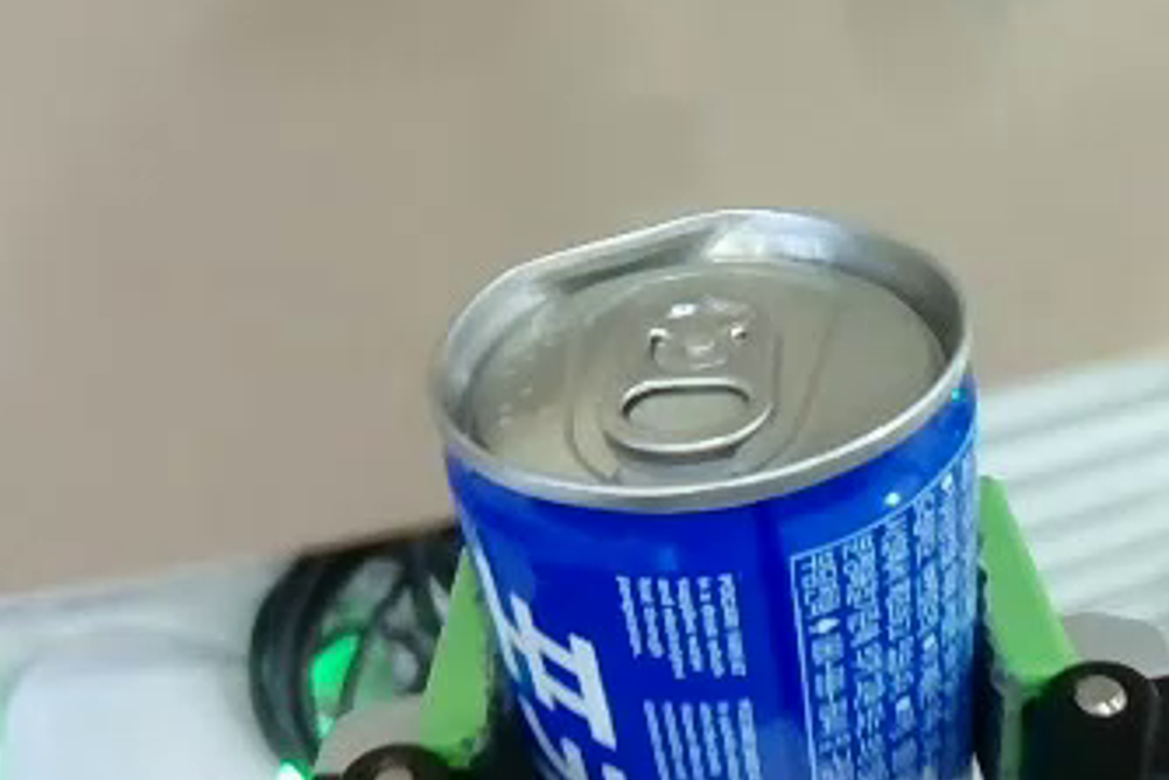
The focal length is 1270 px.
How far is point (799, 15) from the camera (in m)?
0.356
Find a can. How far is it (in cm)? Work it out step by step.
Pixel: (708, 417)
Edge pixels: (494, 637), (974, 581)
Apparent span = sqrt((974 - 494)**2 + (637 - 581)**2) = 483 px
Actual span ~ 4.5 cm
Distance from the camera = focal length * actual span / apparent span = 1270 * 4.5 / 483 = 11.8 cm
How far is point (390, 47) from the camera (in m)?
0.328
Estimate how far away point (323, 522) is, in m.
0.364
